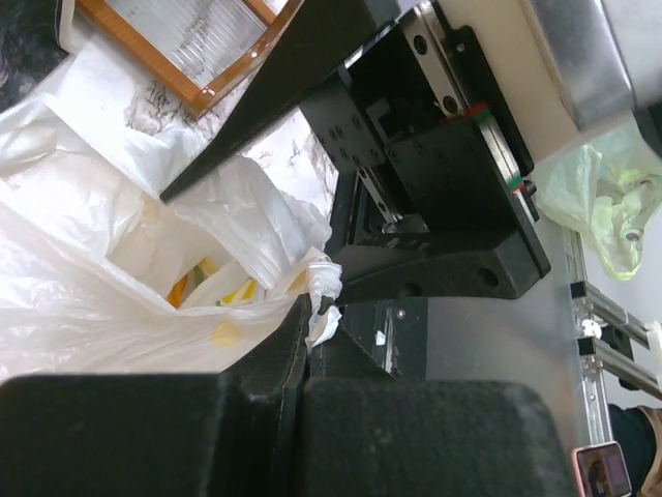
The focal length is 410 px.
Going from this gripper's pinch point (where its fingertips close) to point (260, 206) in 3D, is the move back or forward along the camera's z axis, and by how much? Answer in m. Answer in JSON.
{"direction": "forward", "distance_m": 0.025}

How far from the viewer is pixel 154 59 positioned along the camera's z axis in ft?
1.147

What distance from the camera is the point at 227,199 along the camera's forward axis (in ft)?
0.581

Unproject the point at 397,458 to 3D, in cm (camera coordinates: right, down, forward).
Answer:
(0.5, 1.5, 3.0)

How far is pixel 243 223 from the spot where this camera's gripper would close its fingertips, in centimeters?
5.1

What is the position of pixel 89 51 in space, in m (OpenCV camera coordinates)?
(-0.208, -0.172, 0.341)

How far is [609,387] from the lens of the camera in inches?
30.24

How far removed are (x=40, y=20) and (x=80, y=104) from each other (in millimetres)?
60

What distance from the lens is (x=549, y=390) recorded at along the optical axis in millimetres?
607

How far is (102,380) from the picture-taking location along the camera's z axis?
3.4 cm

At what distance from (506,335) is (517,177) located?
1.694 ft

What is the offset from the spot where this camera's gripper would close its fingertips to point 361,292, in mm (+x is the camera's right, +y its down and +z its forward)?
(18, -3, 15)

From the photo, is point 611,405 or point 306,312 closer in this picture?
point 306,312

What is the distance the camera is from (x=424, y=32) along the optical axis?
116 mm

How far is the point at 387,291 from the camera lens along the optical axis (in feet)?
0.525

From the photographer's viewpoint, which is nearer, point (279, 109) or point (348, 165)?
point (279, 109)

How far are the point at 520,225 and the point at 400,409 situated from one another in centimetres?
10.9

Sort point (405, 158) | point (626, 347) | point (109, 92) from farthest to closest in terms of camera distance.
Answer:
point (626, 347), point (109, 92), point (405, 158)

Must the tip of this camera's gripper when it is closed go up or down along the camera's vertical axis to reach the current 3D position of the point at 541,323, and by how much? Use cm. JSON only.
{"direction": "down", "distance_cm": 9.5}

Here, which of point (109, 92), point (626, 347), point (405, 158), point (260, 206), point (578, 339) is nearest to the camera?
point (405, 158)

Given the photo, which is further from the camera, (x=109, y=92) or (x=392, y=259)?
(x=109, y=92)

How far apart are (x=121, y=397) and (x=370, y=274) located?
0.427 ft

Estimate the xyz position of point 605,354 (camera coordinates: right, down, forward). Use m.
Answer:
(0.488, 0.181, 0.719)

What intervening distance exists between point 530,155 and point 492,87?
0.023 metres

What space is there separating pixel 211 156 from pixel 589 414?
0.753 metres

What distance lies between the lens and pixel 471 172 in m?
0.128

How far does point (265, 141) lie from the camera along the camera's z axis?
1.406ft
